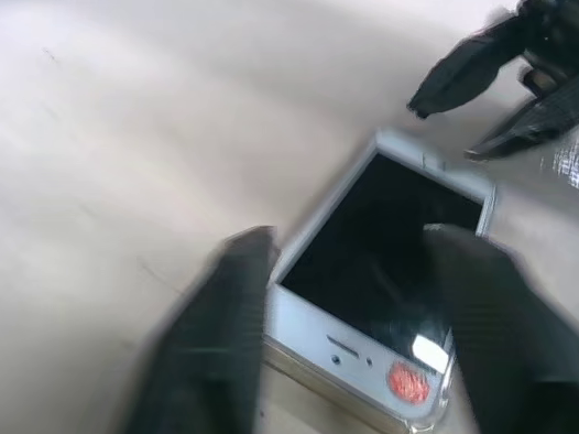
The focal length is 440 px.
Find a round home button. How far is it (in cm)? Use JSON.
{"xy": [408, 384], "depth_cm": 11.8}
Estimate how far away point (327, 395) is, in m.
0.112
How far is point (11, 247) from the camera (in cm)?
11.8
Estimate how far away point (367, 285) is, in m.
0.137
